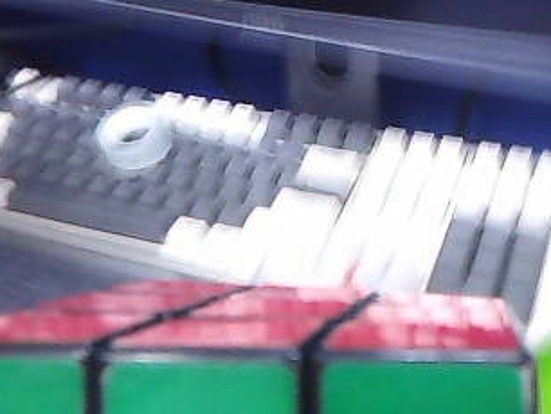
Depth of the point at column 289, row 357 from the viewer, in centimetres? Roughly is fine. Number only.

7

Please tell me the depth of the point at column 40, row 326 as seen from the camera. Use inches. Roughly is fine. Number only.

3

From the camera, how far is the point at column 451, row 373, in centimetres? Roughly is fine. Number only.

7

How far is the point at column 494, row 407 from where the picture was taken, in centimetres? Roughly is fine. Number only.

7

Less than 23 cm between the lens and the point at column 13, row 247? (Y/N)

N.

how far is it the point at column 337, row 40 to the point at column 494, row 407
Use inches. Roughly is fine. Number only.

14

